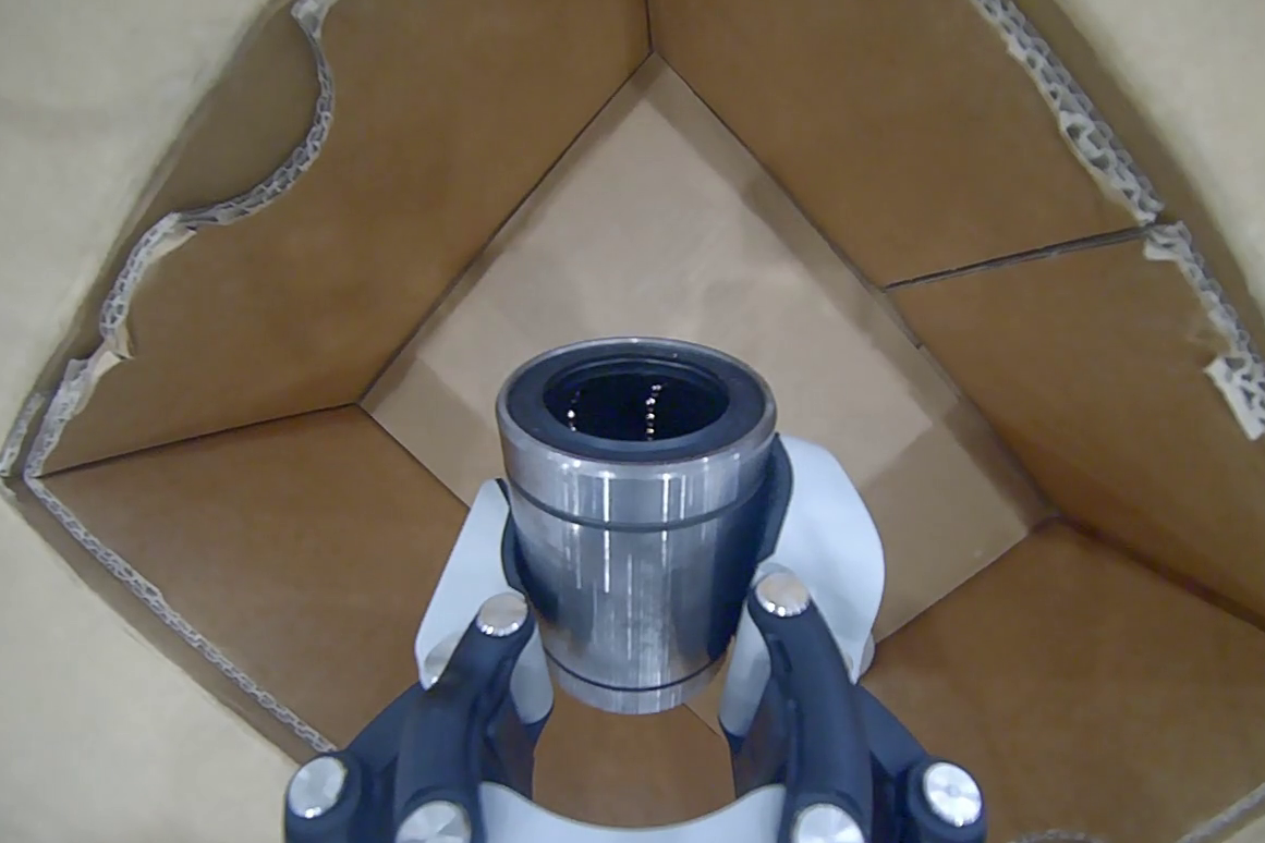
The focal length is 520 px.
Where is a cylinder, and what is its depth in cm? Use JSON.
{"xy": [634, 459], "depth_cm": 8.1}
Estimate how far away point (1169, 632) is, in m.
0.172
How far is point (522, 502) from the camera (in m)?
0.094
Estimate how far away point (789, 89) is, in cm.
15.7
